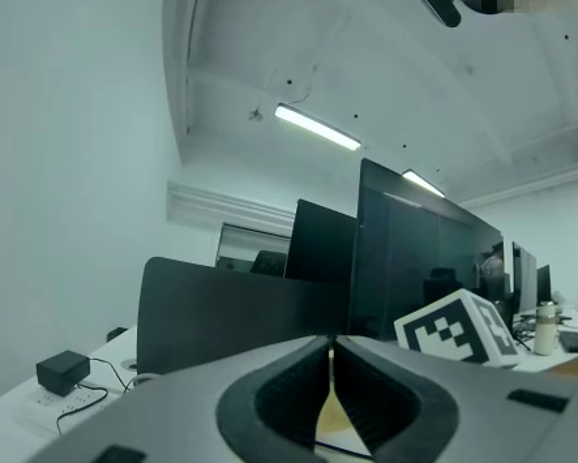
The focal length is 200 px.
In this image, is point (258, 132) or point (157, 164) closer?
point (157, 164)

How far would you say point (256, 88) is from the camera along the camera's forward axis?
8.081 ft

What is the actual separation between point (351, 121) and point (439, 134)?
1.48 metres

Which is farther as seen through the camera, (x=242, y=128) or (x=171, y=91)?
(x=242, y=128)

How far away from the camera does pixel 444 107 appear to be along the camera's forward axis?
196.7 centimetres

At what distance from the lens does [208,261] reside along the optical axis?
3.20 m

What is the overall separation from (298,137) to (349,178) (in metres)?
1.46

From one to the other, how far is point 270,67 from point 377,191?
282.3 centimetres

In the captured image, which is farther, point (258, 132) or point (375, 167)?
point (258, 132)

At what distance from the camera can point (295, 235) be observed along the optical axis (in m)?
0.52

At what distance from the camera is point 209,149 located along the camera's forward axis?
3313 mm

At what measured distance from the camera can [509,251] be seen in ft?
7.39

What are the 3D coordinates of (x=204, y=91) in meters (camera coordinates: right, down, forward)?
(-1.358, -2.091, 2.611)

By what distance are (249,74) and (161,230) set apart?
246.3cm

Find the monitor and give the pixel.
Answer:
[409,261]

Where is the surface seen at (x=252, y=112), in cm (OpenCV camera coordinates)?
(-52.9, -157.1, 243.2)

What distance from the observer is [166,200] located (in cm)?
273.1

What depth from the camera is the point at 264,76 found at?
231.4 cm
